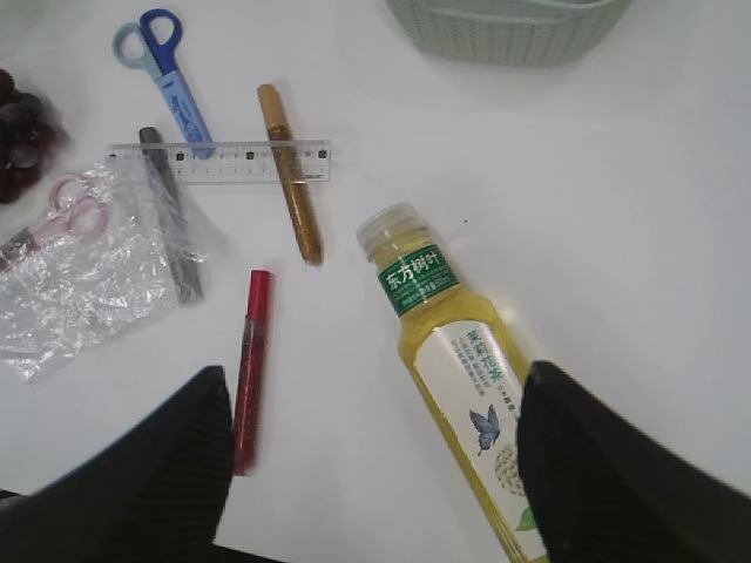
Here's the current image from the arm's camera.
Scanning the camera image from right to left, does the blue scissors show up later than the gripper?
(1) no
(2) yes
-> (2)
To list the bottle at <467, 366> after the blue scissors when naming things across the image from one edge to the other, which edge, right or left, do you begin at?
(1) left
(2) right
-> (1)
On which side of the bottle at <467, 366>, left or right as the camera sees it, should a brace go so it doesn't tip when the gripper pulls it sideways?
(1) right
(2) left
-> (2)
